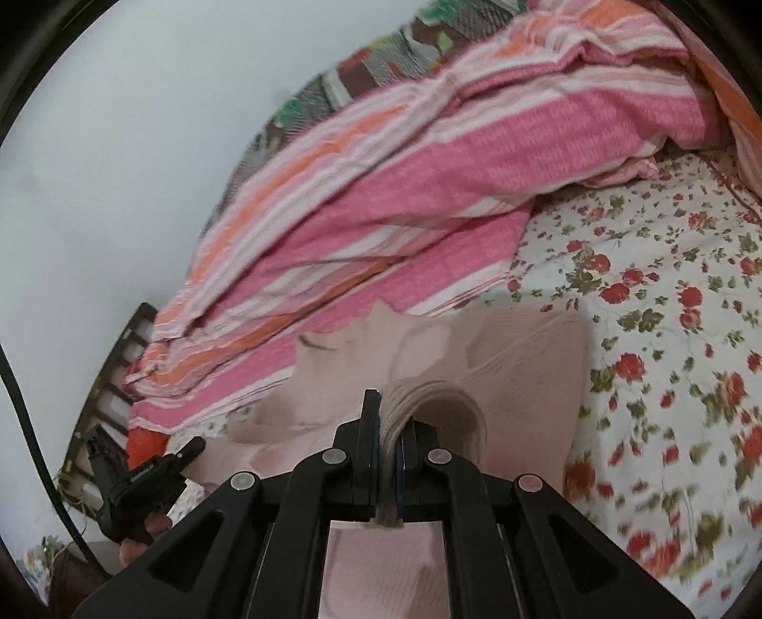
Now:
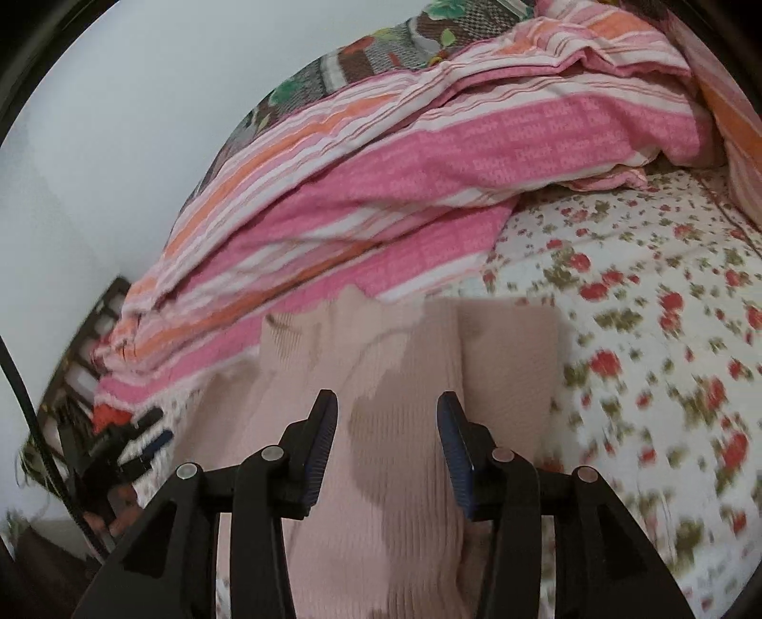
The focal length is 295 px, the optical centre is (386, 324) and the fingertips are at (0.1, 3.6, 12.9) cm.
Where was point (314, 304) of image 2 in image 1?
[345, 322]
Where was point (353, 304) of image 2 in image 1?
[383, 319]
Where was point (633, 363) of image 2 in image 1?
[656, 362]
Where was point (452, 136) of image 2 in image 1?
[465, 147]
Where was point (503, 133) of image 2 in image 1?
[513, 138]
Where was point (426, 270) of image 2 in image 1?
[453, 282]
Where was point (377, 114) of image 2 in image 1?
[387, 130]
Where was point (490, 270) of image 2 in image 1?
[514, 277]
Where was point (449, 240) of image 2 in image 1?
[472, 249]
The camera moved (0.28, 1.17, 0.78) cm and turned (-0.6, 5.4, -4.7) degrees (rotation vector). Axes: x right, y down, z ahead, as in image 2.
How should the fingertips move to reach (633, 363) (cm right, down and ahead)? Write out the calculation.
Same point in image 1: (656, 362)
Lens distortion: too large to triangulate
Estimated depth ≈ 12.5 cm
Right of the camera ≈ 14.3 cm
Down from the camera ≈ 2.2 cm
From the fingertips = (right, down, depth) - fingertips = (14.3, 2.2, 12.5) - (0.1, 3.6, 12.9) = (14.2, -1.4, -0.4) cm
Between the fingers? no
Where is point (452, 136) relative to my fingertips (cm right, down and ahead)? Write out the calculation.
Same point in image 1: (465, 147)
Lens distortion: too large to triangulate
Estimated depth ≈ 21.6 cm
Right of the camera ≈ 5.8 cm
Down from the camera ≈ -16.5 cm
From the fingertips = (right, down, depth) - fingertips = (5.8, -16.5, 21.6) - (0.1, 3.6, 12.9) = (5.7, -20.1, 8.7) cm
Between the fingers? no
